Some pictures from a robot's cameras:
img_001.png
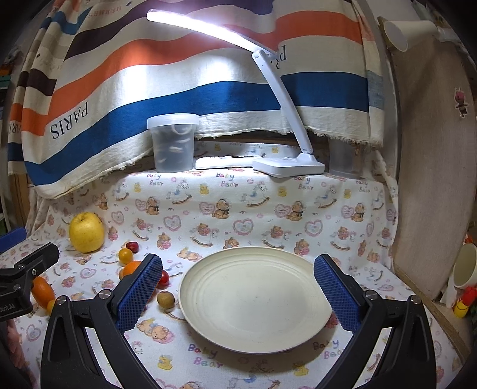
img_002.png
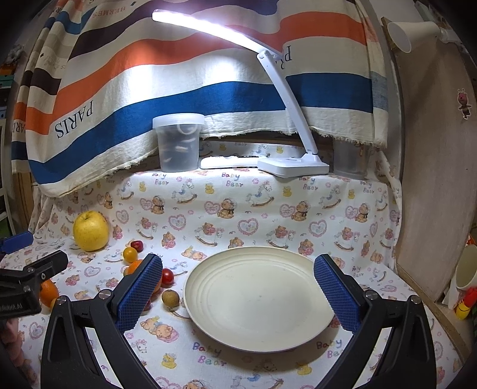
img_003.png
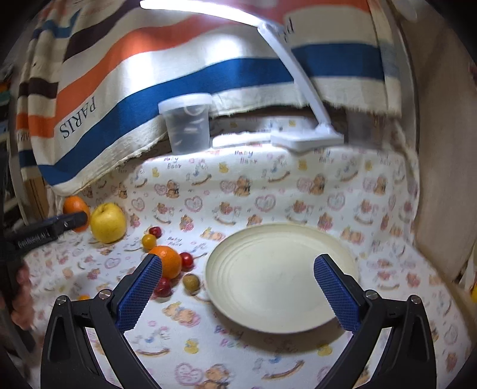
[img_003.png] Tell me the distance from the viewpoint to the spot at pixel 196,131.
about 31 cm
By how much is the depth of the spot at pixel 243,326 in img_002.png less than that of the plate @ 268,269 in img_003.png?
6 cm
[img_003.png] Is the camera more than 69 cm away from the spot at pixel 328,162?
no
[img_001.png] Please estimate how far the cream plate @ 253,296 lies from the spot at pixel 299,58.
about 39 cm
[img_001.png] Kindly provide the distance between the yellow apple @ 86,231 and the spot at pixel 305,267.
about 39 cm
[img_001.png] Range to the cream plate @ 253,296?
about 22 cm
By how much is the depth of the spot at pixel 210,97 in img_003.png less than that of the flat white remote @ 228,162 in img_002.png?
5 cm
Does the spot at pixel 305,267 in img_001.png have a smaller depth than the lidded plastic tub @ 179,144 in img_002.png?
yes
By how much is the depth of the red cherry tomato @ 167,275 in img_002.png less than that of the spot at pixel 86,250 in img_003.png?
5 cm
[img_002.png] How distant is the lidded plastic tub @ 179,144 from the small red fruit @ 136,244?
about 20 cm
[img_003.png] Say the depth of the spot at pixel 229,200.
about 33 cm
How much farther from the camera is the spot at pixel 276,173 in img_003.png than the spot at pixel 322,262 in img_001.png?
20 cm
